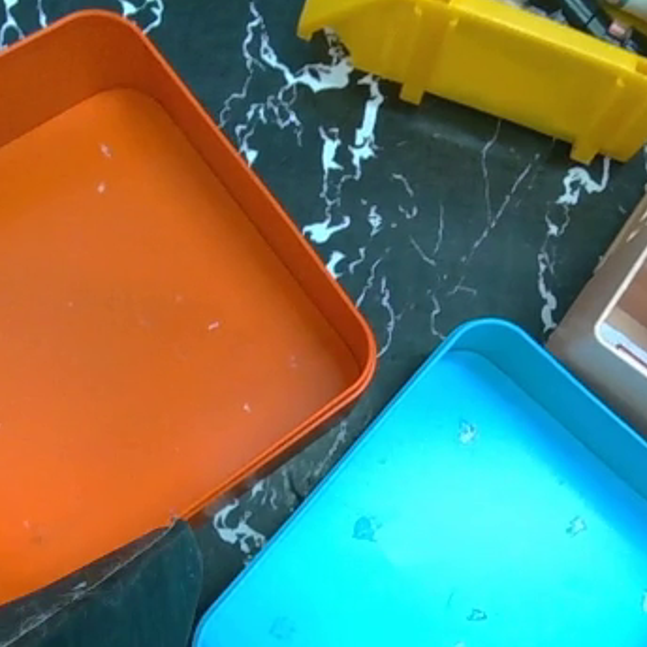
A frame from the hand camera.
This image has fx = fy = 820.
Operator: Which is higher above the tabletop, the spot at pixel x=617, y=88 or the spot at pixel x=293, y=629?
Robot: The spot at pixel x=617, y=88.
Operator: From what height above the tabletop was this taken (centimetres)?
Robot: 36.4 centimeters.
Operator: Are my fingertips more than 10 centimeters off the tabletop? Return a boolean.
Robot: True.
